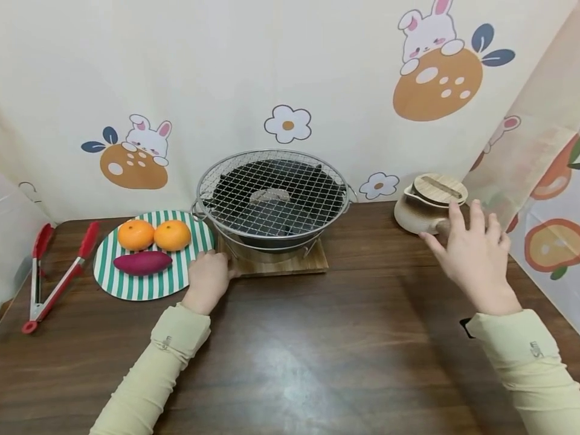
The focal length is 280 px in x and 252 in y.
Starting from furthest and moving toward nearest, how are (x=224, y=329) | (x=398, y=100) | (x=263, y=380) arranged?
(x=398, y=100) → (x=224, y=329) → (x=263, y=380)

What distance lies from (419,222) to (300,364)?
39.6 cm

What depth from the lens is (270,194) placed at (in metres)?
0.49

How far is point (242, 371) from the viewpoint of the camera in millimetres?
435

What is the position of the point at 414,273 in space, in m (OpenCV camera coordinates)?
(0.245, 0.124, 0.595)

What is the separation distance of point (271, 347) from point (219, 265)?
0.570ft

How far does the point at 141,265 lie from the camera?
502 millimetres

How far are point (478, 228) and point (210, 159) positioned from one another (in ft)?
1.56

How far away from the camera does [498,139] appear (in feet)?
2.00

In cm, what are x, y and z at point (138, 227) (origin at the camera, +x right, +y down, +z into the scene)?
(-31.2, 2.3, 54.3)

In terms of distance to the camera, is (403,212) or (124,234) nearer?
(124,234)

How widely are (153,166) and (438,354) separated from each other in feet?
2.06

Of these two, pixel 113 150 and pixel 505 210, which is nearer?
pixel 113 150

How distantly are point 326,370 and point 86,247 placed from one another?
512 mm

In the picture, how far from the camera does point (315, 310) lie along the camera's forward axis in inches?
20.42

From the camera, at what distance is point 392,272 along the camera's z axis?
0.59 m

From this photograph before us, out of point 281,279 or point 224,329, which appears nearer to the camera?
point 224,329

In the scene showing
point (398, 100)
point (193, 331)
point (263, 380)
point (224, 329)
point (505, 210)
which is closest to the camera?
point (193, 331)

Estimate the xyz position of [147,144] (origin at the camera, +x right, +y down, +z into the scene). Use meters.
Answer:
(-0.258, -0.148, 0.482)

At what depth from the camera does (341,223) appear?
2.234 feet

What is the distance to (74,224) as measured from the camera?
615 mm

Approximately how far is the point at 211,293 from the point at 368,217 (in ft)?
1.44

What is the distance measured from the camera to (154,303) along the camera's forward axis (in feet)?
1.63
